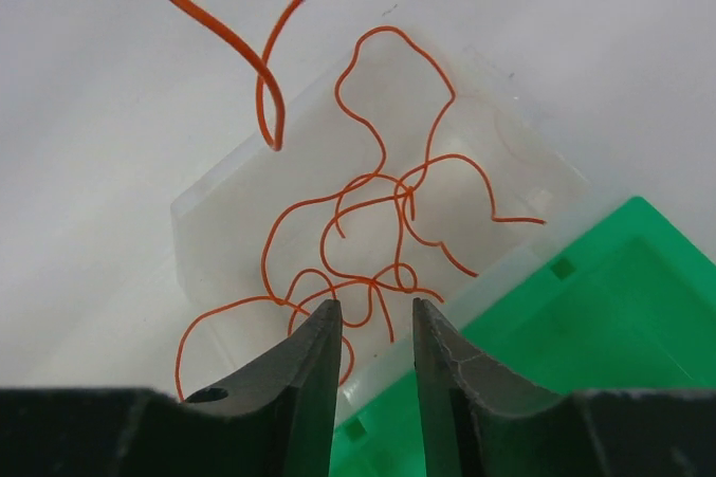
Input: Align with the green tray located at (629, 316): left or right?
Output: I'm going with right.
